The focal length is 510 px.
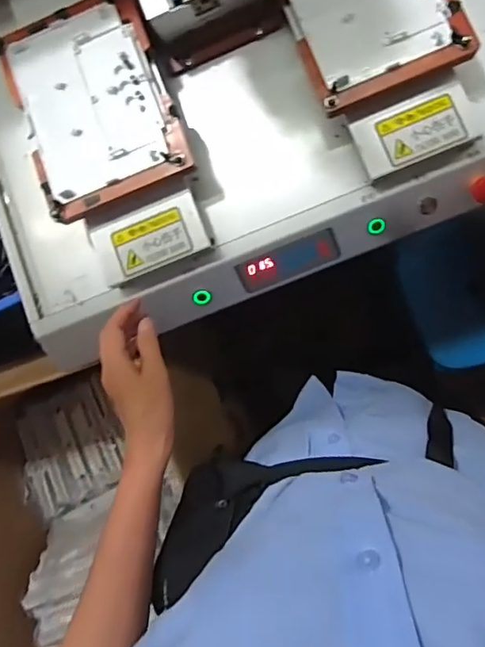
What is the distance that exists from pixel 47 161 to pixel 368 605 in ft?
1.569

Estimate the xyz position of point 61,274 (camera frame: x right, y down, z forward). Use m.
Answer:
(-0.209, -0.060, 0.594)

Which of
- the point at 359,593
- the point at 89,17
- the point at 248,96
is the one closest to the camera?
the point at 359,593

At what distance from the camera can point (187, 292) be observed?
580mm

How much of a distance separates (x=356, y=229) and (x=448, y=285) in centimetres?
46.1

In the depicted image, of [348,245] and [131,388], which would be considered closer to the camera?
[131,388]

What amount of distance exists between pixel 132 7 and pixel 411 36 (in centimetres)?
28.7

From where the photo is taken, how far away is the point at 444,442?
49.5cm

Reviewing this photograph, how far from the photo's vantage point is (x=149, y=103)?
502mm

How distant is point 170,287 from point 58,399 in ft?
1.677

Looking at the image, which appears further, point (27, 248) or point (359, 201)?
point (27, 248)

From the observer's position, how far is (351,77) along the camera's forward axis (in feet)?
1.527

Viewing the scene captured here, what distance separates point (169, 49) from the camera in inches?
21.27

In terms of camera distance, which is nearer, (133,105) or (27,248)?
(133,105)

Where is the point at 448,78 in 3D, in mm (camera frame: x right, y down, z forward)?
(212, -252, 482)

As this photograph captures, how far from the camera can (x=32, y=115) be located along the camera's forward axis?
51.9cm

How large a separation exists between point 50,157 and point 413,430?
45.5 cm

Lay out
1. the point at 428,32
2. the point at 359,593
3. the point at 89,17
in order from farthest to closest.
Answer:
the point at 89,17 → the point at 428,32 → the point at 359,593

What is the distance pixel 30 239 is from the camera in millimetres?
600

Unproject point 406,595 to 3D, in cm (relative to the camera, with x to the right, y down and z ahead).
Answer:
(7.3, 11.6, 24.3)

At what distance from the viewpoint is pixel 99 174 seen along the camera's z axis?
0.511 metres

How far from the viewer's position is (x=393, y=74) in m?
0.462

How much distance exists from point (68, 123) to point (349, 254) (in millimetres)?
337
